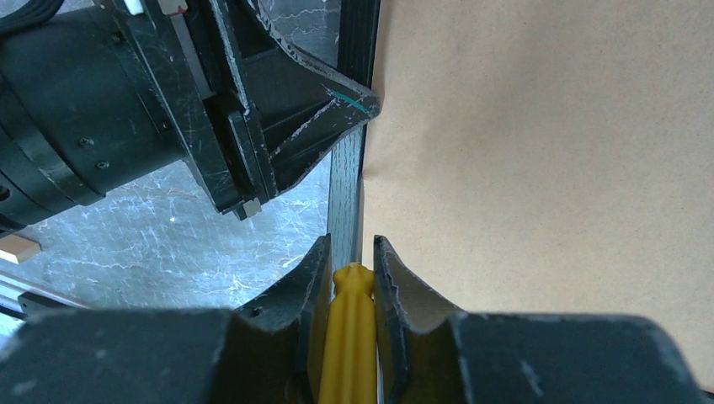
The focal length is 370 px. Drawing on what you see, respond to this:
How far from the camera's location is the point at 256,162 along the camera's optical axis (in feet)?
0.467

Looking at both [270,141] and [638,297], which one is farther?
[638,297]

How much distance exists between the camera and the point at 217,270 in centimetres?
33.2

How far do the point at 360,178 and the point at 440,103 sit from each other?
66mm

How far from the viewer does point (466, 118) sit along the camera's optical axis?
196 mm

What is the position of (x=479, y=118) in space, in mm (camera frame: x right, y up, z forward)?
(66, 45, 194)

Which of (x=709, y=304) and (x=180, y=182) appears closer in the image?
(x=709, y=304)

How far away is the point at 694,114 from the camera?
168 mm

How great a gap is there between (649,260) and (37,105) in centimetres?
28.0

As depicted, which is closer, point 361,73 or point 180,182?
point 361,73

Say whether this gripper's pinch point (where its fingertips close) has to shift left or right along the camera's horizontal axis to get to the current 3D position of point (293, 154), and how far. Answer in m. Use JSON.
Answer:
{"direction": "left", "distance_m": 0.027}

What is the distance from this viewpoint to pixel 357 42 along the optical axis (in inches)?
7.50

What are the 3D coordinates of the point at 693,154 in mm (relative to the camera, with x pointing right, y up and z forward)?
(164, 24, 175)

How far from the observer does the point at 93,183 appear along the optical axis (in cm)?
11.8

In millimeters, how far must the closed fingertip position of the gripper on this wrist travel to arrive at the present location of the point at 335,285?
27

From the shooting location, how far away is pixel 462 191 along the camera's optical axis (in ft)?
0.705

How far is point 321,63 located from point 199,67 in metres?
0.055

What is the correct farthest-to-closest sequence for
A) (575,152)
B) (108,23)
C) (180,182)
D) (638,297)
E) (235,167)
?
1. (180,182)
2. (638,297)
3. (575,152)
4. (235,167)
5. (108,23)

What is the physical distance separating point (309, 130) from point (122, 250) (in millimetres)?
294

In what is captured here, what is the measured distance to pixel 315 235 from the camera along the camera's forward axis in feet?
0.924

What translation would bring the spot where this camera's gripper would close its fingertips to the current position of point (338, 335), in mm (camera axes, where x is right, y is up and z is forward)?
(-3, -21, -47)

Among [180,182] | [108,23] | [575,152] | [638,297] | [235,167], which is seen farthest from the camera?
[180,182]

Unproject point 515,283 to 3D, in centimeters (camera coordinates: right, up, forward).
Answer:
(10.3, -5.1, 23.2)

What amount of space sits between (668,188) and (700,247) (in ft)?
0.129

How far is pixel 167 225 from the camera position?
12.82 inches

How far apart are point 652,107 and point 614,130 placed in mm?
17

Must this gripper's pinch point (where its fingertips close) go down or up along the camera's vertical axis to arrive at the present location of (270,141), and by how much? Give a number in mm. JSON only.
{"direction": "up", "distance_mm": 43}
